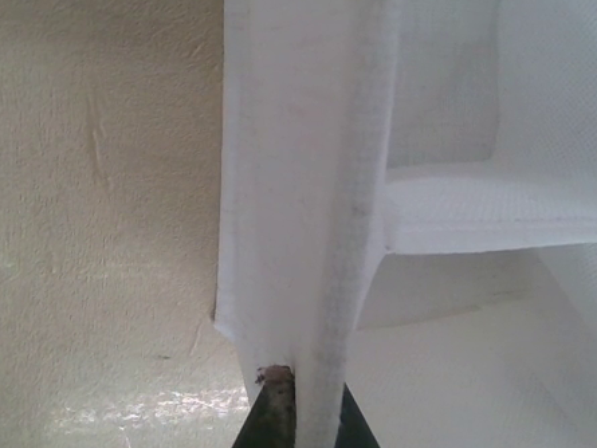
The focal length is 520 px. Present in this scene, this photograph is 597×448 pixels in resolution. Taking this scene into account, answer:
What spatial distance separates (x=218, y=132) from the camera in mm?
143

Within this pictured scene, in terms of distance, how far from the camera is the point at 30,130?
129 mm

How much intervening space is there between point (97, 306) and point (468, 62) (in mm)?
134

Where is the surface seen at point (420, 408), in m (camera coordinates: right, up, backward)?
(0.045, -0.068, -0.194)

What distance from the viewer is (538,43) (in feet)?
0.54

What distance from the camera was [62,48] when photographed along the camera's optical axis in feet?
0.41

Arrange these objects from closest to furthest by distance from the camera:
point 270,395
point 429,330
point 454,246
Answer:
point 270,395 → point 454,246 → point 429,330

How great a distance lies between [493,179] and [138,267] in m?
0.12

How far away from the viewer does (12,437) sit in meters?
0.15

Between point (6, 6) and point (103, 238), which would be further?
point (103, 238)

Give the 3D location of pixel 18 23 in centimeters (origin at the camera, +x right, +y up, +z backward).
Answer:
(-6.6, 4.7, -12.0)

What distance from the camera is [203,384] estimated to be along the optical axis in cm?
16.7

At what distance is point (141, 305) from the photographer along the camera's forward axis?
0.15 metres

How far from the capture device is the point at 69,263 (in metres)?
0.14

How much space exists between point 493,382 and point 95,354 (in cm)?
14.4

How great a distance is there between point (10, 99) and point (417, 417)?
16.8cm

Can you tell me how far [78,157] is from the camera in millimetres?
134

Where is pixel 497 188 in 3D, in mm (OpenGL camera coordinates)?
(65, 12, -170)

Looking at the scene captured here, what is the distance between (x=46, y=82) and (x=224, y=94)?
0.04 m

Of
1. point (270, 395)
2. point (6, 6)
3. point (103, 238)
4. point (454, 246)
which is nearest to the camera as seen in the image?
point (270, 395)

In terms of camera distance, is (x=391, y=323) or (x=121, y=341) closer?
(x=121, y=341)

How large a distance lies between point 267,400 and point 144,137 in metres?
0.09
